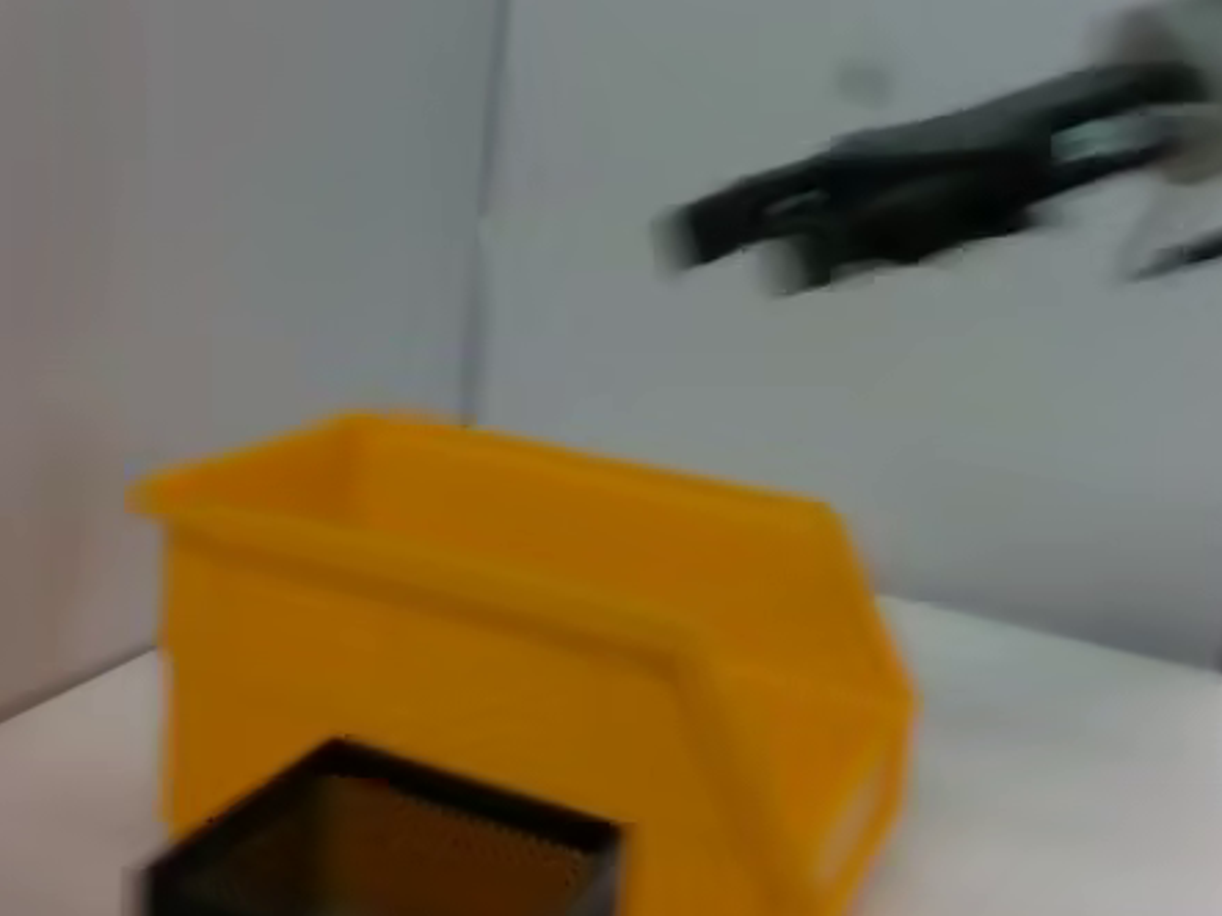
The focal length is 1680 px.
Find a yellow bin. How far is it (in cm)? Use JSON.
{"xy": [641, 649], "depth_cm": 44.7}
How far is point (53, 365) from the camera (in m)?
0.617
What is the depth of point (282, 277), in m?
0.748
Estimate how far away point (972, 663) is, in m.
0.771
